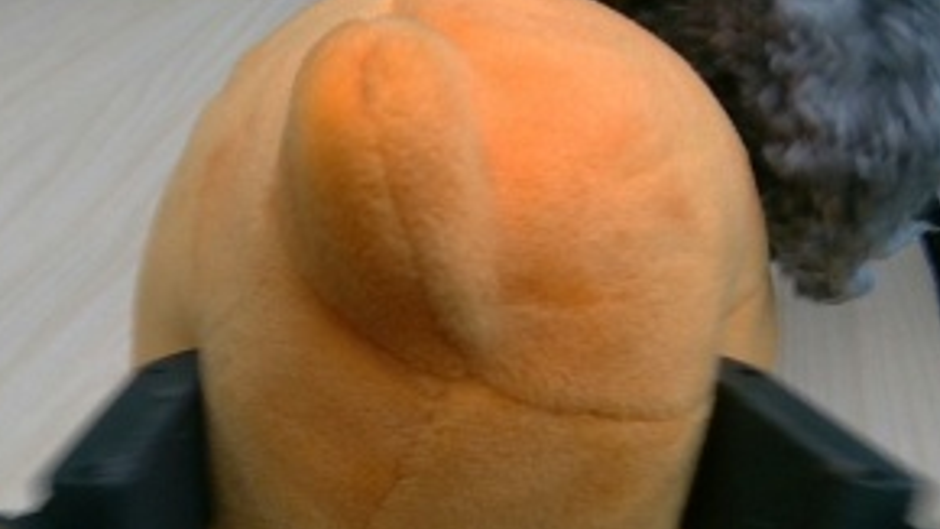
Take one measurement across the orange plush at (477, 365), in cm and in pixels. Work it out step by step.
Physical span ≈ 7.8 cm
Opposite edges: (140, 263), (704, 434)
Span in pixels = √((704 - 140)² + (434 - 263)²) = 589 px
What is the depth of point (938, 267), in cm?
26.6
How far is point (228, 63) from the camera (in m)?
0.379
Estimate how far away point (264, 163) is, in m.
0.080
